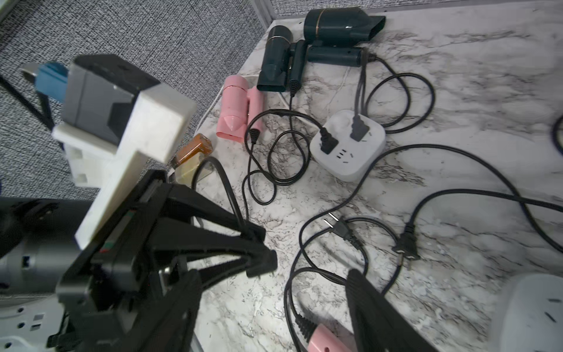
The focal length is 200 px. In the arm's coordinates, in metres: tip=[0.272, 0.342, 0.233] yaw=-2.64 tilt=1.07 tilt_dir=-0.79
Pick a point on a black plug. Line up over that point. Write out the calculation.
Black plug: at (405, 247)
Going straight down, the gripper lands at: (351, 293)
Error right in the picture: about 0.075 m
Error up in the picture: about 0.045 m
Picture right, in the arm's axes = (cos(yaw), sin(yaw)) = (cos(-2.64), sin(-2.64)) = (-0.877, -0.481)
Picture up, in the arm's axes = (-sin(yaw), cos(yaw)) = (0.481, -0.877)
Move = error right * picture right + error up * picture up = 0.075 * (-0.877, -0.481) + 0.045 * (0.481, -0.877) = (-0.044, -0.076) m
New position = tip + move = (0.272, 0.342) + (-0.044, -0.076) = (0.228, 0.266) m
Length of the move = sqrt((-0.044)^2 + (-0.076)^2) = 0.088 m
Lined up already (within 0.02 m)? 0.088 >= 0.02, so no
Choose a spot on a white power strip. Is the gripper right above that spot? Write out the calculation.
White power strip: at (349, 160)
Going straight down, the gripper lands at: (351, 293)
Error right in the picture: about 0.034 m
Error up in the picture: about 0.167 m
Picture right, in the arm's axes = (cos(yaw), sin(yaw)) = (cos(-2.64), sin(-2.64)) = (-0.877, -0.481)
Picture up, in the arm's axes = (-sin(yaw), cos(yaw)) = (0.481, -0.877)
Move = error right * picture right + error up * picture up = 0.034 * (-0.877, -0.481) + 0.167 * (0.481, -0.877) = (0.051, -0.163) m
New position = tip + move = (0.272, 0.342) + (0.051, -0.163) = (0.323, 0.179) m
Length of the move = sqrt(0.051^2 + (-0.163)^2) = 0.171 m
Lined up (within 0.02 m)? 0.171 >= 0.02, so no
